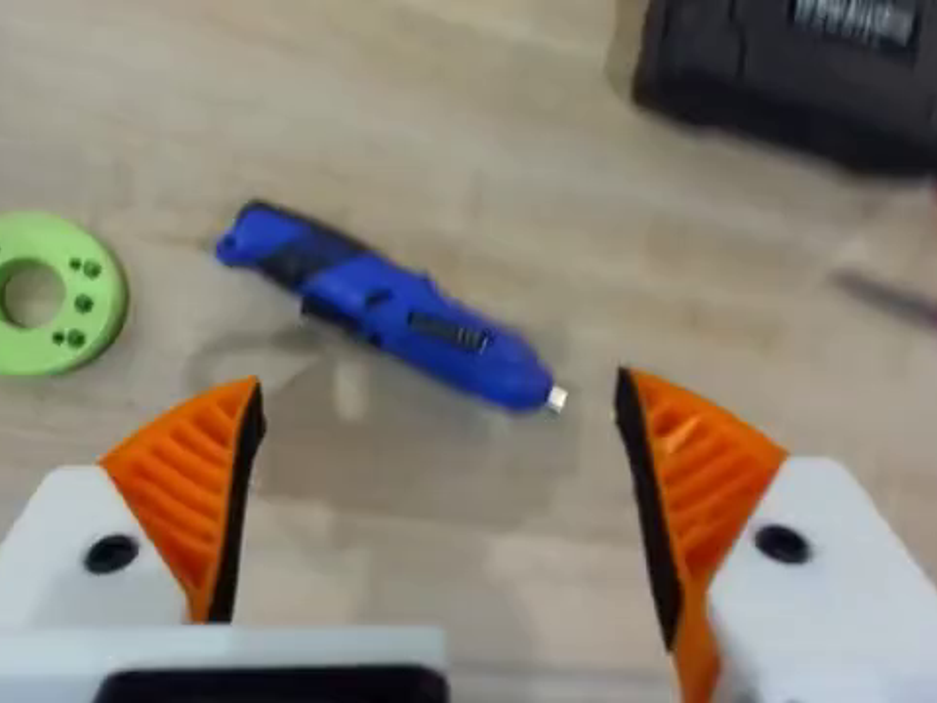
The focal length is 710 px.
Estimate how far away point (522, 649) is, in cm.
43.3
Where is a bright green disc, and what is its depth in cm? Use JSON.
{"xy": [18, 241], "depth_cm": 36.8}
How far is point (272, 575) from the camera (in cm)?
40.8
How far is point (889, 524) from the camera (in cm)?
48.7
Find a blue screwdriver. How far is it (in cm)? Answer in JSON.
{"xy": [383, 301], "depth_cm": 38.6}
